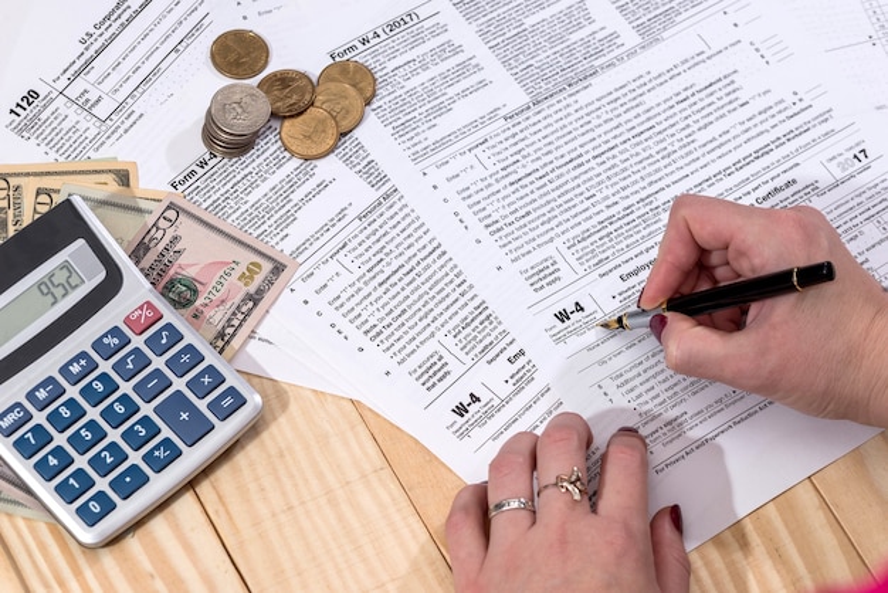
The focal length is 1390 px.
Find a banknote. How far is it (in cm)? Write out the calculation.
Pixel: (210, 271)
Edges: (148, 222), (263, 314)
Size in pixels = sqrt((263 - 148)^2 + (314 - 222)^2) = 147 px
Actual size ≈ 6.8 cm
Depth = focal length * actual size / size in pixels = 1390 * 6.8 / 147 = 64.3 cm
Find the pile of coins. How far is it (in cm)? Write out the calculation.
Pixel: (282, 101)
Edges: (214, 95), (363, 107)
Size in pixels = sqrt((363 - 214)^2 + (107 - 95)^2) = 149 px
Actual size ≈ 7.1 cm
Depth = focal length * actual size / size in pixels = 1390 * 7.1 / 149 = 66.2 cm
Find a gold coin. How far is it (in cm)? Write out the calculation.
Pixel: (239, 54)
Edges: (210, 51), (267, 56)
Size in pixels = sqrt((267 - 210)^2 + (56 - 51)^2) = 57 px
Actual size ≈ 2.7 cm
Depth = focal length * actual size / size in pixels = 1390 * 2.7 / 57 = 65.8 cm
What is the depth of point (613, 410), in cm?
63.4
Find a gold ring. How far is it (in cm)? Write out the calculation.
Pixel: (568, 484)
Edges: (536, 491), (585, 483)
Size in pixels = sqrt((585 - 536)^2 + (491 - 483)^2) = 50 px
Actual size ≈ 2.1 cm
Depth = focal length * actual size / size in pixels = 1390 * 2.1 / 50 = 58.4 cm
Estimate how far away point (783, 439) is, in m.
0.634
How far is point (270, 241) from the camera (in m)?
0.647
